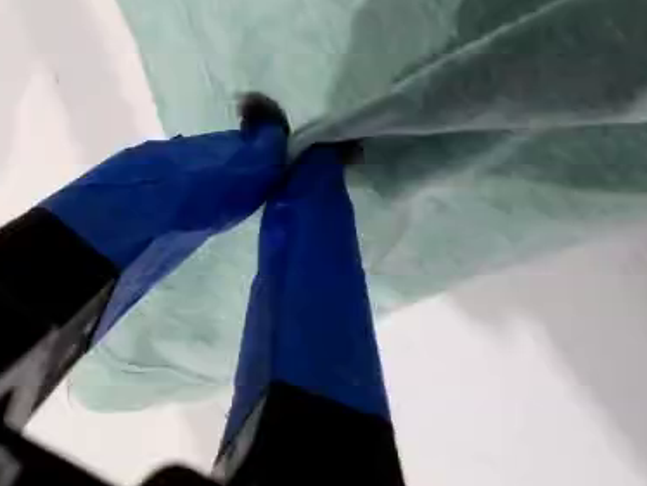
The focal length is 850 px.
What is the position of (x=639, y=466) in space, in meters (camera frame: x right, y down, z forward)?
(0.059, 0.042, 0.166)

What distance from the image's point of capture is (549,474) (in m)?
0.180

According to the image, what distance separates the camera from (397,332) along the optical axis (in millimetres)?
198

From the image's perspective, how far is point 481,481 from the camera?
193 mm

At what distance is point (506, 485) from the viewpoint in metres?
0.188

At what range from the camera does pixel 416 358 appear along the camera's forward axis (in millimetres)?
197

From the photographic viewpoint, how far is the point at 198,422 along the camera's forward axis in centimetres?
26.4

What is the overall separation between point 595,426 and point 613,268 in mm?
33

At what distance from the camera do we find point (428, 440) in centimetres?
20.0

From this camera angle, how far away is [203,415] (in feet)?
0.857

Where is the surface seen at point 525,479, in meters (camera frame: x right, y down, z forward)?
(0.042, 0.050, 0.185)

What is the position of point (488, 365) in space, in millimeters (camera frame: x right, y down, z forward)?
(35, 26, 183)

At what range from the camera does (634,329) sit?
6.28 inches
